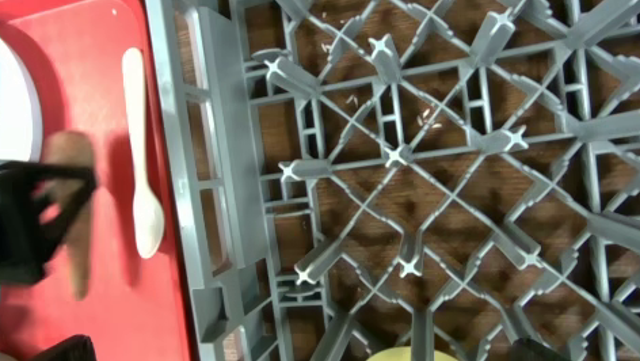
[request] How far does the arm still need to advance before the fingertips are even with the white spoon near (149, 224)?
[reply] The white spoon near (149, 224): 0.222 metres.
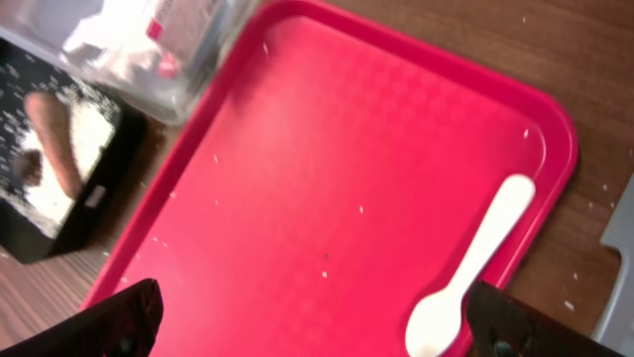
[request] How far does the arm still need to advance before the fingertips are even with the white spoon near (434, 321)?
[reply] The white spoon near (434, 321): 0.102 metres.
